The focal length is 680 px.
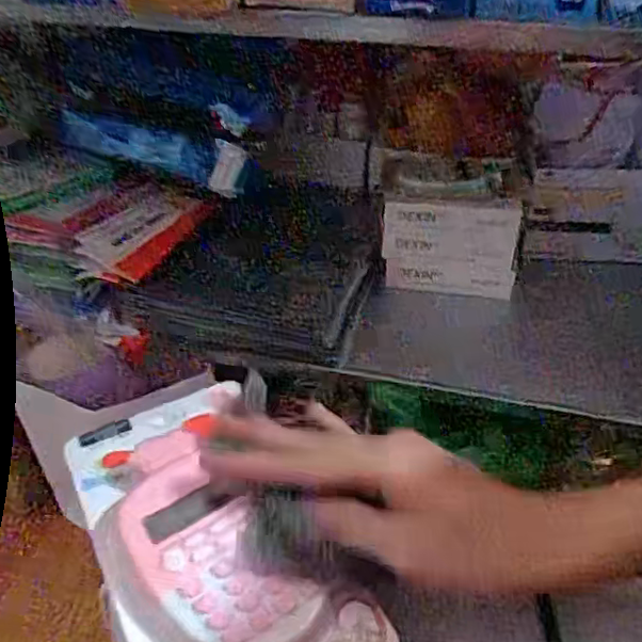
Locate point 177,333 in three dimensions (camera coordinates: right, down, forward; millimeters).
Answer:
(-156, 13, 739)

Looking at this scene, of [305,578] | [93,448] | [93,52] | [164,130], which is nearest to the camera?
[305,578]

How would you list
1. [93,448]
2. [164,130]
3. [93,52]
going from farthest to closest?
[164,130] → [93,52] → [93,448]

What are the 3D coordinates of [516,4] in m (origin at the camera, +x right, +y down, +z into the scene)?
(0.128, -0.207, 0.444)

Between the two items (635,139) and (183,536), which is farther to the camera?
(635,139)

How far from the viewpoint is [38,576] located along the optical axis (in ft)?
2.510

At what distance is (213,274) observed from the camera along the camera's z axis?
76.1 cm

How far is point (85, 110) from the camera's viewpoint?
757 millimetres

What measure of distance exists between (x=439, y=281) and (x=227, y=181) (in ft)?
0.918

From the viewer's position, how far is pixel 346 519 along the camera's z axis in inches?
10.89

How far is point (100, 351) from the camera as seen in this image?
0.727 metres

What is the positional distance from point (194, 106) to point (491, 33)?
38.4 centimetres

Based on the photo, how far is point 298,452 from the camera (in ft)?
0.969

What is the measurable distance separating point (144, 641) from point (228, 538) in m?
0.050

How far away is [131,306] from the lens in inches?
28.68

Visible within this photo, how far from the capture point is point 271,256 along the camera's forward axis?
0.797 m

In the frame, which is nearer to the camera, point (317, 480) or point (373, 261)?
point (317, 480)

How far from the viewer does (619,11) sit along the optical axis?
43.9cm

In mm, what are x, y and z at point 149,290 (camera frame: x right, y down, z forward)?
(-185, -33, 732)

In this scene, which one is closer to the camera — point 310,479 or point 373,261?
point 310,479

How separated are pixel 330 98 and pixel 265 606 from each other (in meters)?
0.596

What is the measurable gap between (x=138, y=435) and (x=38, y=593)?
522 millimetres

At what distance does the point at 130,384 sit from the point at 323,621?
512mm
